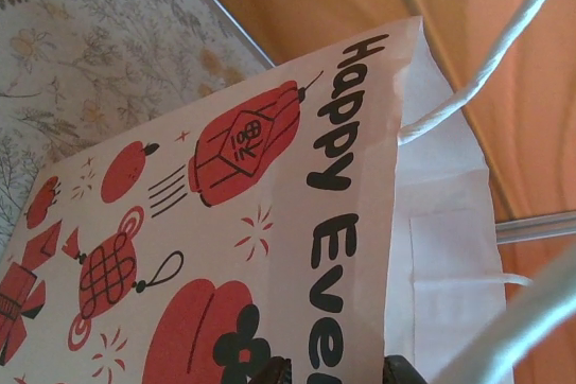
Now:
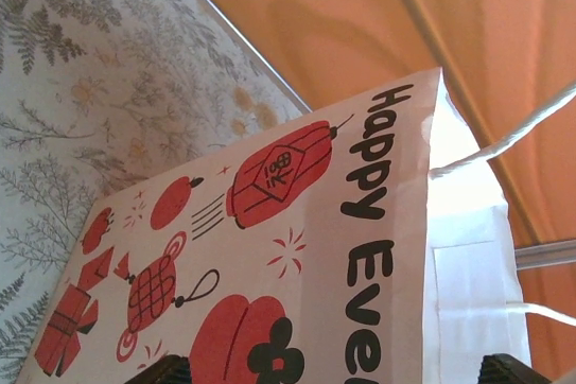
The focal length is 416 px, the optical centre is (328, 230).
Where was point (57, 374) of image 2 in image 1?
[1, 363]
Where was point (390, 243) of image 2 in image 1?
[355, 217]
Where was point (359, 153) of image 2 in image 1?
[327, 115]
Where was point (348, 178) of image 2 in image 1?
[315, 145]
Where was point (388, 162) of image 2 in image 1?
[357, 124]
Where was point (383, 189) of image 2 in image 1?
[350, 155]
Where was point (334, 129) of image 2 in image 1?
[302, 91]
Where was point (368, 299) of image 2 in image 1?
[331, 283]
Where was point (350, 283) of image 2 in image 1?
[314, 265]
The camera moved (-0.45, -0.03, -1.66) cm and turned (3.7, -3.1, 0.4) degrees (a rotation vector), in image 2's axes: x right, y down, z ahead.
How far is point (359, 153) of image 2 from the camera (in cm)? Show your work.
Same point in image 1: (327, 115)
Lens distortion: small
With the camera's turn undone = (327, 115) rotated by (-3.7, 3.1, -0.4) degrees = (349, 143)
Shift in x = 349 - 359 = -10 px
Pixels from centre = 349 - 328 = 21 px
Depth = (focal length * move right - pixels from centre * move ahead) / shift = (416 * (-0.45) - 21 * (-1.66)) / (-10) = (-187.2 - (-34.86)) / (-10) = -152.34 / (-10) = 15.2 cm
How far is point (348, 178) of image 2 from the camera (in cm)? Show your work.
Same point in image 1: (315, 145)
Lens distortion: small
With the camera's turn undone = (315, 145) rotated by (-3.7, 3.1, -0.4) degrees = (337, 173)
Shift in x = 337 - 348 = -11 px
Pixels from centre = 337 - 328 = 9 px
Depth = (focal length * move right - pixels from centre * move ahead) / shift = (416 * (-0.45) - 9 * (-1.66)) / (-11) = (-187.2 - (-14.94)) / (-11) = -172.26 / (-11) = 15.7 cm
